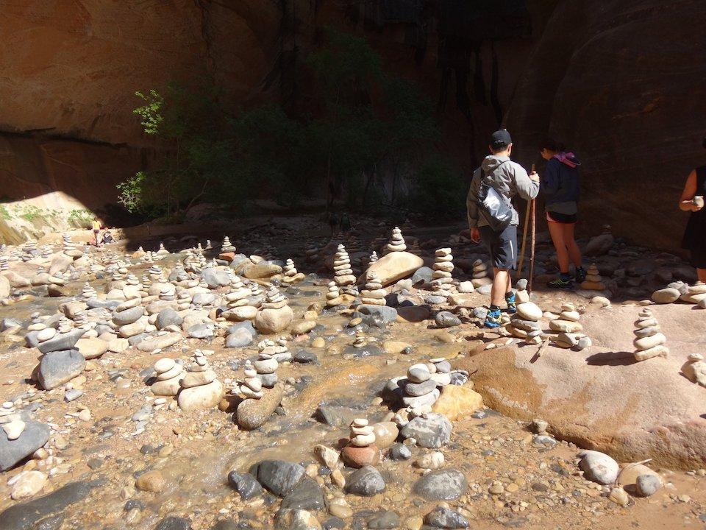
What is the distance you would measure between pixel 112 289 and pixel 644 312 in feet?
21.6

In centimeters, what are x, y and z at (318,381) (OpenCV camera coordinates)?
(-29, 98, 425)

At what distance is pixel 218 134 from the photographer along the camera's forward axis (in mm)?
13594

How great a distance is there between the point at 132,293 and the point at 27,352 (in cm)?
149

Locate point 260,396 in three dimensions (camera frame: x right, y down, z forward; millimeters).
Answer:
(-688, 978, 3762)

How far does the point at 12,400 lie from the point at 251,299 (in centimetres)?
271

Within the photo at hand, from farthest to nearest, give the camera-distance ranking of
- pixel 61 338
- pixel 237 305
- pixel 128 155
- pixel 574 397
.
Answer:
pixel 128 155 > pixel 237 305 > pixel 61 338 > pixel 574 397

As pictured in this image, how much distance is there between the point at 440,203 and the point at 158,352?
1080 cm

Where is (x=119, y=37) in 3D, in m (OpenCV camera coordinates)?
(-6.61, -6.43, 14.30)

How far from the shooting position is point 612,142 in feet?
24.5

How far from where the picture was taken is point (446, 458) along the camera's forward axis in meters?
3.03

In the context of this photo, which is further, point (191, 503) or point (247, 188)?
point (247, 188)

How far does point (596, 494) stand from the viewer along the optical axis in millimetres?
2605

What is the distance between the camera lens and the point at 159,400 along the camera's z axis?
3.94 meters

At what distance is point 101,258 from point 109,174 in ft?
18.9

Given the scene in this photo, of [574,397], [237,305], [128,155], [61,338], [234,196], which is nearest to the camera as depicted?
[574,397]

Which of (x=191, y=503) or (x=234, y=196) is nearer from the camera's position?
(x=191, y=503)

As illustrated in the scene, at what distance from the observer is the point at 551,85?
363 inches

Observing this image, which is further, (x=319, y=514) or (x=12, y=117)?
(x=12, y=117)

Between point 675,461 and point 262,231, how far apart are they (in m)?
11.5

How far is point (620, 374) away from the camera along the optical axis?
10.6 feet

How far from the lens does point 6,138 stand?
46.6 ft

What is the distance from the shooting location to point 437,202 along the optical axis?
1455 cm
